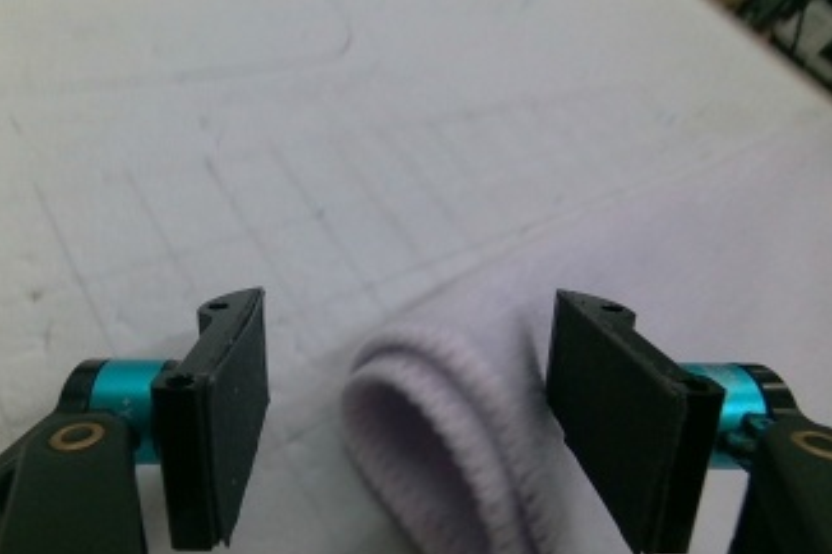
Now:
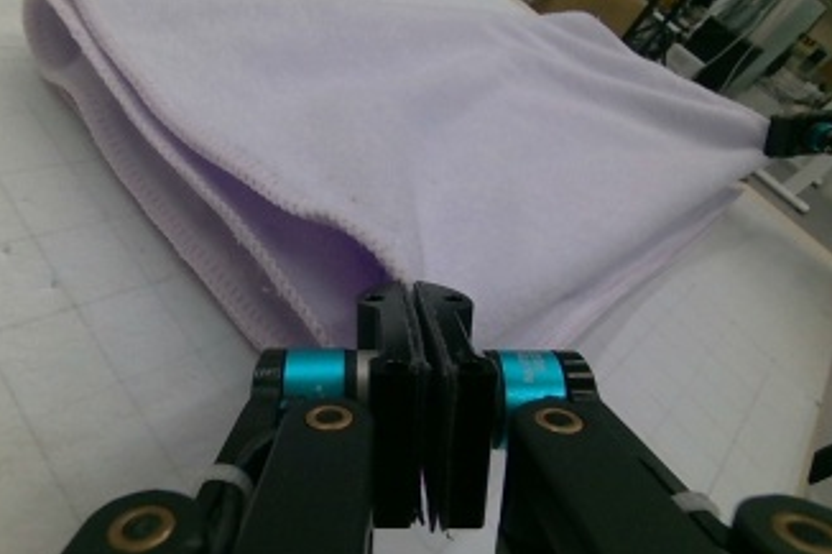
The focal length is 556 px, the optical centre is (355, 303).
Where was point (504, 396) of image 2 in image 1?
on the gripper
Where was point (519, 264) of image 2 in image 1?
hidden
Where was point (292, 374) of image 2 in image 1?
on the gripper
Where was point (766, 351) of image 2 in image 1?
out of view
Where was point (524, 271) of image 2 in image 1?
hidden
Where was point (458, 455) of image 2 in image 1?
on the gripper
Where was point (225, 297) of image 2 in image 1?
[379, 468]
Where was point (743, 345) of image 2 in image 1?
out of view
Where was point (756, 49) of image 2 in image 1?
out of view
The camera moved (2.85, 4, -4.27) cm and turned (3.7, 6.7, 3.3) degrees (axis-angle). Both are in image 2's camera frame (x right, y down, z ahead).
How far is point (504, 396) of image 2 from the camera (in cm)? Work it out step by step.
Same point in image 1: it moves with the camera, so can't triangulate
Depth by eye ≈ 8.3 cm
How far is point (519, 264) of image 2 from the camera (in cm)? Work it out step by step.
Same point in image 1: hidden, so can't triangulate
Depth by eye ≈ 19.5 cm
